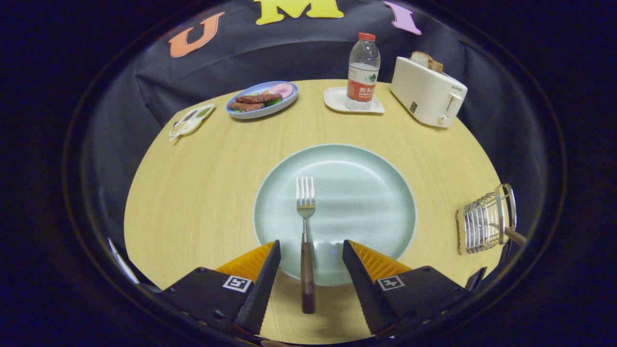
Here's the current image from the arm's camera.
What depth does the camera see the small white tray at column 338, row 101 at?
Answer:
About 35.3 centimetres
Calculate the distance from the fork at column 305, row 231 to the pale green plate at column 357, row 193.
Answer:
About 9.2 centimetres
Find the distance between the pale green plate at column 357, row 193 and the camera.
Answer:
About 20.8 centimetres
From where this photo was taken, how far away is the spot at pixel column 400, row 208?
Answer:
About 18.5 centimetres
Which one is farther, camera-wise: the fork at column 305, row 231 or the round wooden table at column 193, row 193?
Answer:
The round wooden table
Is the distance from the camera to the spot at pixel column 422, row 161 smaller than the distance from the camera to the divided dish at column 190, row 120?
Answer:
Yep
